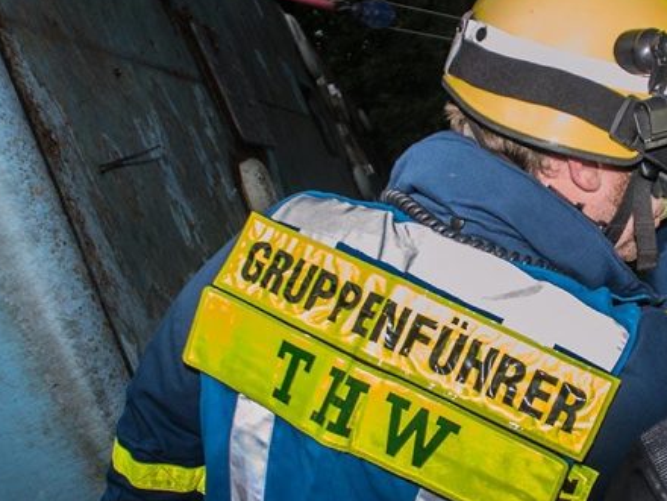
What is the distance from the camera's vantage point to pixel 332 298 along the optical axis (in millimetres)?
1365

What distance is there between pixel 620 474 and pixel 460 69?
817mm

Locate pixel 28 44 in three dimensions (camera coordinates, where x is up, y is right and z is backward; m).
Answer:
(0.51, -0.73, -2.70)

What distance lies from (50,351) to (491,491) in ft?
4.88

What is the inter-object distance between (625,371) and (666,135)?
487mm

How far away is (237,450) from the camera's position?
1395 mm

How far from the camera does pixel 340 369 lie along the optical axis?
4.36 feet

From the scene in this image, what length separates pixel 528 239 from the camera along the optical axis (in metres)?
1.38

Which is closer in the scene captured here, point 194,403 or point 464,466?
point 464,466

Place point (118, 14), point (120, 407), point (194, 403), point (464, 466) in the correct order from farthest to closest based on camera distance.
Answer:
1. point (118, 14)
2. point (120, 407)
3. point (194, 403)
4. point (464, 466)

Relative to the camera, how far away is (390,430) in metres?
1.30

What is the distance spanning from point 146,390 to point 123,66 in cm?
191

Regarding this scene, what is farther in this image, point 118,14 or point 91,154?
point 118,14

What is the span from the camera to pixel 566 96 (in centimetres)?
159

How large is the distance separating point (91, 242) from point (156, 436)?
3.54 feet

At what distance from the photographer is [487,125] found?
1651mm

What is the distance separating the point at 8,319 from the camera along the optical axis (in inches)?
98.9

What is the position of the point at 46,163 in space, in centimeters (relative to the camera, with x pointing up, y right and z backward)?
(20, -65, -256)

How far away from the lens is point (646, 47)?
160 centimetres

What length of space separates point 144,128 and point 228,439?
6.34ft

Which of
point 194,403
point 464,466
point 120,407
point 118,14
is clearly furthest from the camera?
point 118,14

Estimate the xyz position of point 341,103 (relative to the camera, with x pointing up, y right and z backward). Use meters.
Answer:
(1.22, 0.09, -8.70)
